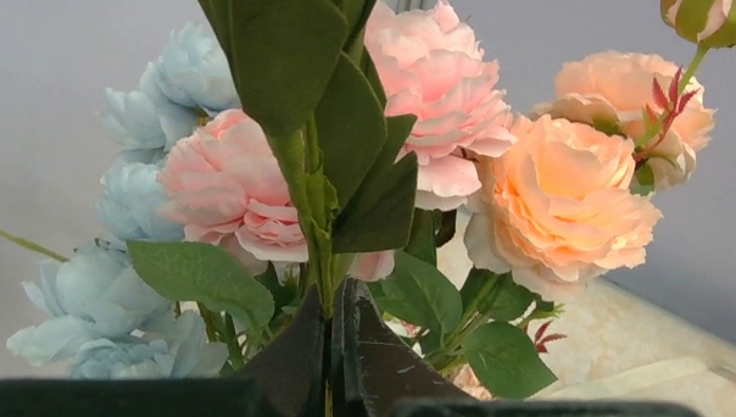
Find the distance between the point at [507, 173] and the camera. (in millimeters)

196 mm.

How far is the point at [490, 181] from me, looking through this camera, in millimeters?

198 mm.

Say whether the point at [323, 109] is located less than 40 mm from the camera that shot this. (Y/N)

N.

